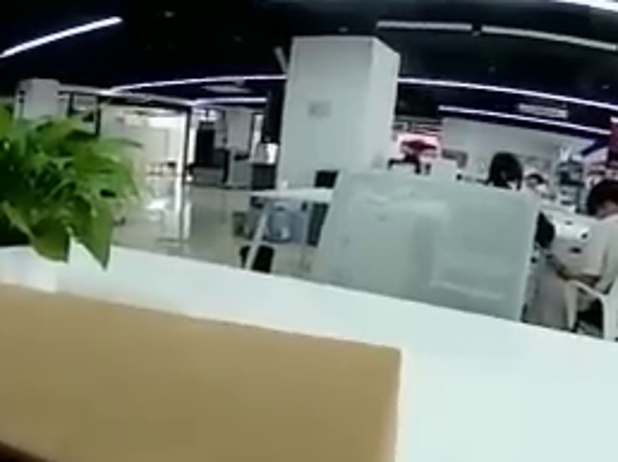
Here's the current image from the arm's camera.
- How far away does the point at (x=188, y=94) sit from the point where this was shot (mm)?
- 5668 mm.
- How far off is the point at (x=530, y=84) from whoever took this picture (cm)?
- 509.7 cm.
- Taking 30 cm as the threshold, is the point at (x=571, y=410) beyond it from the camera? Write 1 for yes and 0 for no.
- 1
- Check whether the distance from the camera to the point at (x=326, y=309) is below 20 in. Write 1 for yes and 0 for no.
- 0
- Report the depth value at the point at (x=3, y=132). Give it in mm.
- 599 mm.
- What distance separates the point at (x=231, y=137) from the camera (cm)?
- 564.9 cm.
